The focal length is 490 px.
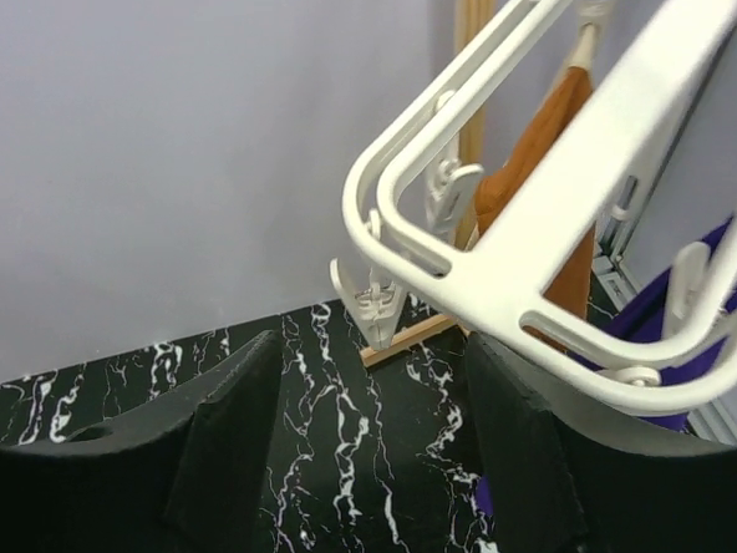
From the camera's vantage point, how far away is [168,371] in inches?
25.21

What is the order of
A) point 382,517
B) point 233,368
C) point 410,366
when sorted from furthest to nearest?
point 410,366
point 382,517
point 233,368

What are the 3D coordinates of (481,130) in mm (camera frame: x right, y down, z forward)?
(94, -121, 403)

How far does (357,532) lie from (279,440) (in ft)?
0.450

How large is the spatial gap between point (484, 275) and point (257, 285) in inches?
19.07

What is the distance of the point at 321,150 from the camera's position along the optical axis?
478 millimetres

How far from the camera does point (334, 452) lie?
1.821 feet

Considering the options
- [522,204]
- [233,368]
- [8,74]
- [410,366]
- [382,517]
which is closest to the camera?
[233,368]

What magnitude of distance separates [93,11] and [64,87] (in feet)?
0.220

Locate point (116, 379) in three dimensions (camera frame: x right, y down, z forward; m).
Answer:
(-0.331, 0.135, 0.641)

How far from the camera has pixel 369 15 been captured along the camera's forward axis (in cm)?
38.8

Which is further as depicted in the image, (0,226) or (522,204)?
(0,226)

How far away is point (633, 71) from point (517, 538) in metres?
0.176

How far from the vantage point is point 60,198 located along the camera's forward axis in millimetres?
450

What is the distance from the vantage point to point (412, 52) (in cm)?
42.0

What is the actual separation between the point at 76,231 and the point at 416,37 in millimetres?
371

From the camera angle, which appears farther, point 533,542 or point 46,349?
point 46,349

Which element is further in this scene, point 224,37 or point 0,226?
point 0,226

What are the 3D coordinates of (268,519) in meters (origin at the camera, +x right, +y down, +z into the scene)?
(-0.107, 0.261, 0.520)

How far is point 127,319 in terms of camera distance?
611 mm

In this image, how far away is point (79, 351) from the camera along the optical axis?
64.2 centimetres

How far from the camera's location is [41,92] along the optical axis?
0.374 m

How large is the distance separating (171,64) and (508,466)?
1.285ft
